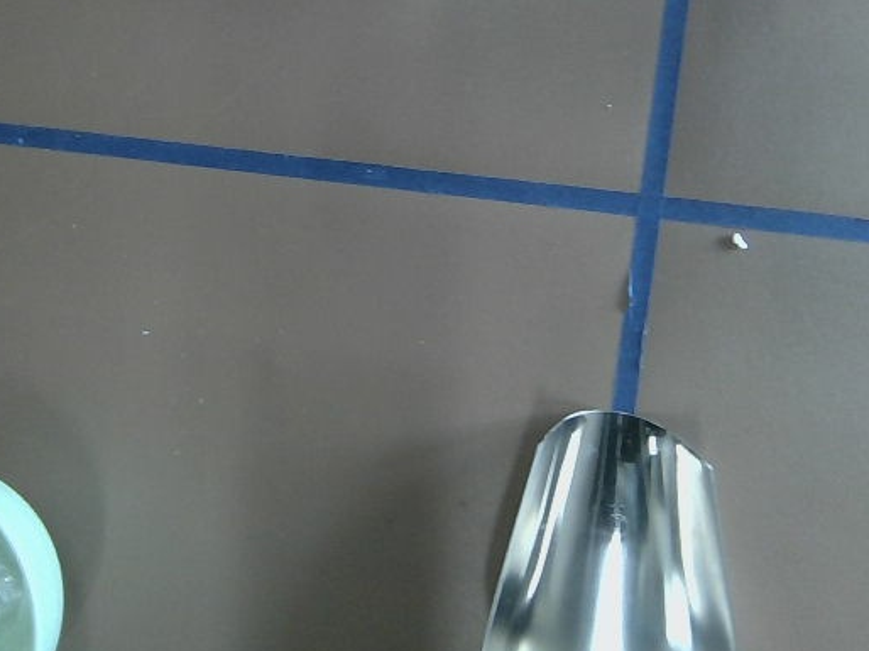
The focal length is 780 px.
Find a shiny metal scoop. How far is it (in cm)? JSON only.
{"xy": [611, 572], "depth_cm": 31.0}
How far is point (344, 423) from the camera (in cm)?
34.5
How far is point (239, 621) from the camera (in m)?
0.35
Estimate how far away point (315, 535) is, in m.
0.34
